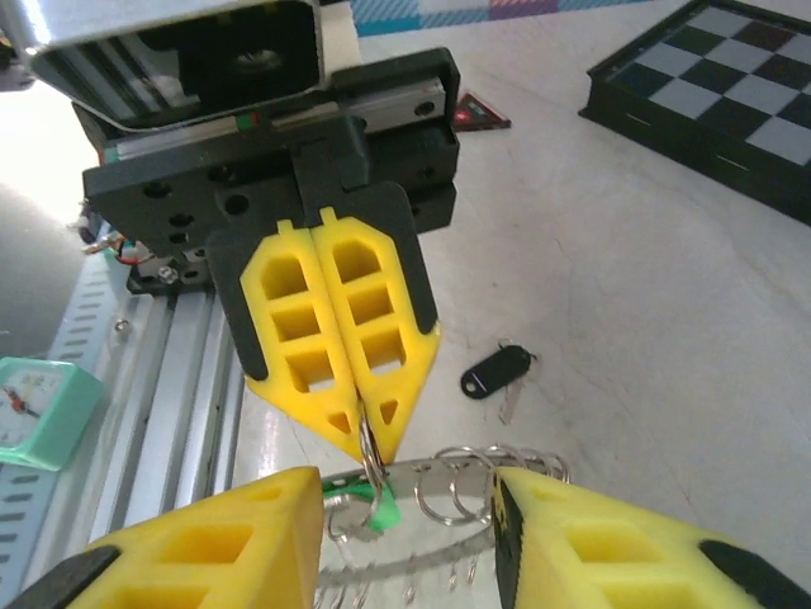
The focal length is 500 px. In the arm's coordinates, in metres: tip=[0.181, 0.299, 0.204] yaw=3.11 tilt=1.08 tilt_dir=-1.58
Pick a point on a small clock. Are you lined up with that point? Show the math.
Small clock: pixel (44, 406)
Where the gripper would land, going straight down: (426, 600)
Offset right in the picture ≈ -0.227 m
Offset up in the picture ≈ 0.101 m
Picture right, in the arm's axes = (cos(yaw), sin(yaw)) = (cos(3.11), sin(3.11)) = (-1.000, 0.032)
Picture up, in the arm's axes = (-sin(yaw), cos(yaw)) = (-0.032, -1.000)
Move = offset right × picture right + offset up × picture up = -0.227 × (-1.000, 0.032) + 0.101 × (-0.032, -1.000) = (0.224, -0.108) m
New position = tip + move = (0.181, 0.299) + (0.224, -0.108) = (0.405, 0.191) m
Distance to move = √(0.224² + (-0.108)²) = 0.249 m
Lined up (within 0.02 m)? 0.249 ≥ 0.02, so no
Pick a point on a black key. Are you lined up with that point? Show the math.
Black key: pixel (497, 372)
Where the gripper would land, going straight down: (426, 600)
Offset right in the picture ≈ 0.049 m
Offset up in the picture ≈ 0.124 m
Picture right, in the arm's axes = (cos(yaw), sin(yaw)) = (cos(3.11), sin(3.11)) = (-1.000, 0.032)
Picture up, in the arm's axes = (-sin(yaw), cos(yaw)) = (-0.032, -1.000)
Move = offset right × picture right + offset up × picture up = 0.049 × (-1.000, 0.032) + 0.124 × (-0.032, -1.000) = (-0.053, -0.122) m
New position = tip + move = (0.181, 0.299) + (-0.053, -0.122) = (0.128, 0.177) m
Distance to move = √((-0.053)² + (-0.122)²) = 0.133 m
Lined up (within 0.02 m)? 0.133 ≥ 0.02, so no
